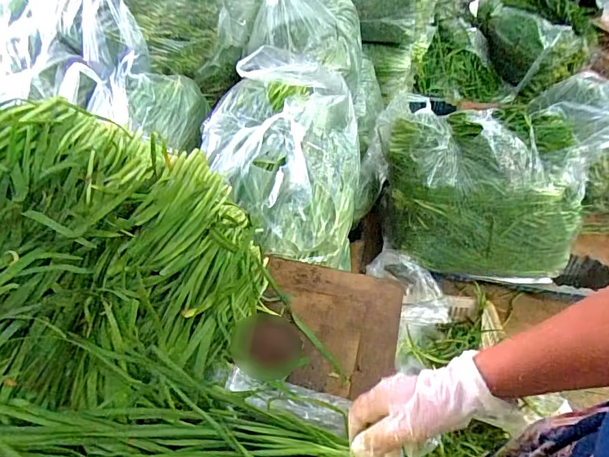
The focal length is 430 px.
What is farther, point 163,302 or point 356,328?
point 356,328

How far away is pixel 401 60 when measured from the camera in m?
1.630

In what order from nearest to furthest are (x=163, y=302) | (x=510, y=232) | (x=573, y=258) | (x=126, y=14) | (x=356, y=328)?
(x=163, y=302)
(x=356, y=328)
(x=126, y=14)
(x=510, y=232)
(x=573, y=258)

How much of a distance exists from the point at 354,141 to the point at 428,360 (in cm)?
60.6

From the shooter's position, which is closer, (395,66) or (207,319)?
(207,319)

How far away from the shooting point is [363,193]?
136.2cm

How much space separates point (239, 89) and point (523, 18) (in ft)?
5.653

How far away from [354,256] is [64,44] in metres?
1.060

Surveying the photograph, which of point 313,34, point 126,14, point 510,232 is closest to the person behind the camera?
point 126,14

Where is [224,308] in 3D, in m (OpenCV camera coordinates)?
(-0.105, 0.104, 0.558)

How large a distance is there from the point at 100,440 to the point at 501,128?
1.154 meters

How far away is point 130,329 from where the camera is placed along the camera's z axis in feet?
1.472

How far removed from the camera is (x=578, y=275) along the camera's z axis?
1.359 m

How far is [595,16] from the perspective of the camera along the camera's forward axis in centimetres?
190.4

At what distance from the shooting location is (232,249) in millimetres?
563

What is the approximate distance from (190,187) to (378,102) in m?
1.007

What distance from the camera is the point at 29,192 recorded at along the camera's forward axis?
17.96 inches

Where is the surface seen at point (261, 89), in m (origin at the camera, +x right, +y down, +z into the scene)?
(-0.096, -0.311, 0.954)

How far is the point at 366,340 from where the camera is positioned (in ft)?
1.876

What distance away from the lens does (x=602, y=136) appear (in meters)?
1.072

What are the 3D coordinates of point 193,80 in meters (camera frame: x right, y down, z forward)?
(-0.288, -0.386, 1.113)

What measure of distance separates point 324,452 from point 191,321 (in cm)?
21.6

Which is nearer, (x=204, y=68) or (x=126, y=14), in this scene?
(x=126, y=14)
